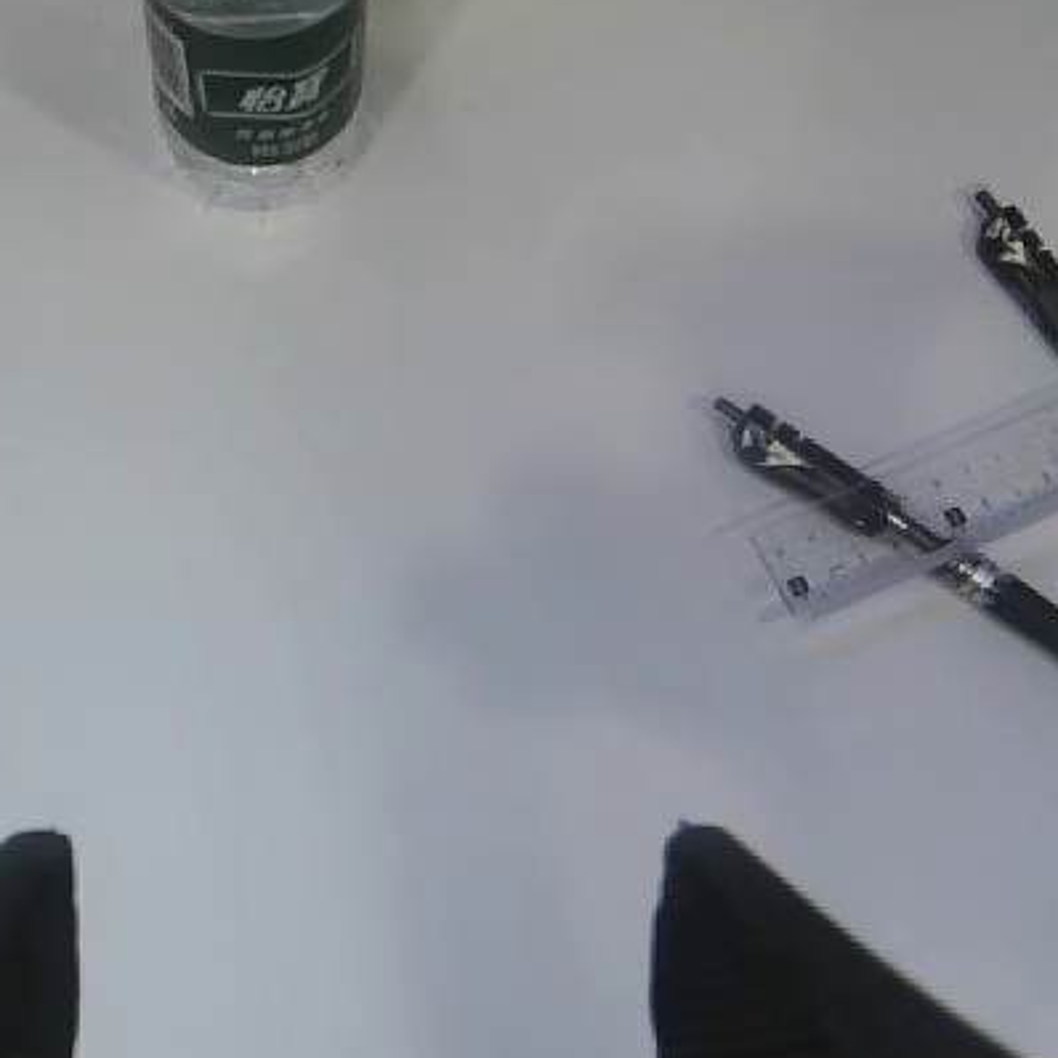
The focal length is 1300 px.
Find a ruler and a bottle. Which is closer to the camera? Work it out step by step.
Ruler: at (1006, 477), depth: about 38.3 cm
Bottle: at (256, 78), depth: about 33.2 cm
Compare the depths: 33.2 < 38.3
Closer: bottle
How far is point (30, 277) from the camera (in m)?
0.387
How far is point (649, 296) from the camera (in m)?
0.395
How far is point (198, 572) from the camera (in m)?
0.365
